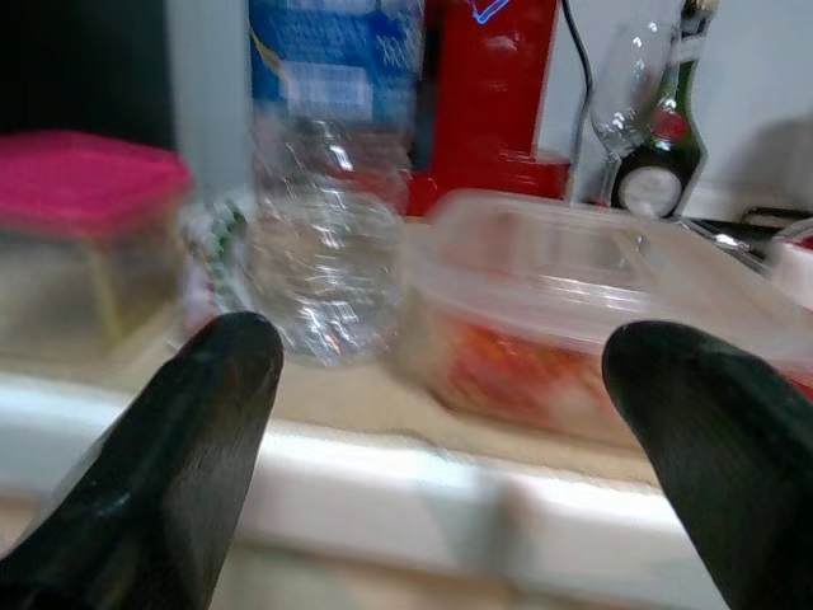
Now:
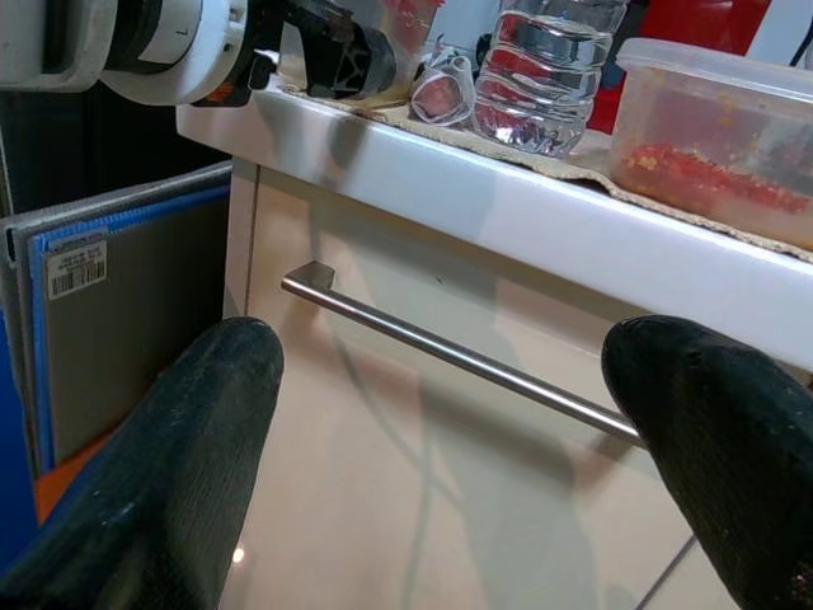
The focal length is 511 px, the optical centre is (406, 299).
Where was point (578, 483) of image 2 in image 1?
out of view
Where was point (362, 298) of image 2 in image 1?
out of view
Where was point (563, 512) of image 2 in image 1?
out of view
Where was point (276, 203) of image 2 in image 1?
out of view
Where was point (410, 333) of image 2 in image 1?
out of view
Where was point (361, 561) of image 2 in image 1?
out of view
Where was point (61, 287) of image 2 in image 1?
out of view
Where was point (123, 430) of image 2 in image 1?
on the gripper
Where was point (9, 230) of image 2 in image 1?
out of view
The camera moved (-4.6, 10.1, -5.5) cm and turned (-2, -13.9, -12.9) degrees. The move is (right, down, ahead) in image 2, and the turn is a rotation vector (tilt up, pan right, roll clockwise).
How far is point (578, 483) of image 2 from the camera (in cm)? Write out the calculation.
Same point in image 1: out of view, so can't triangulate
Depth by eye ≈ 25.2 cm
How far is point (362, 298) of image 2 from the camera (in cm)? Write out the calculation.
Same point in image 1: out of view, so can't triangulate
Depth by eye ≈ 26.9 cm
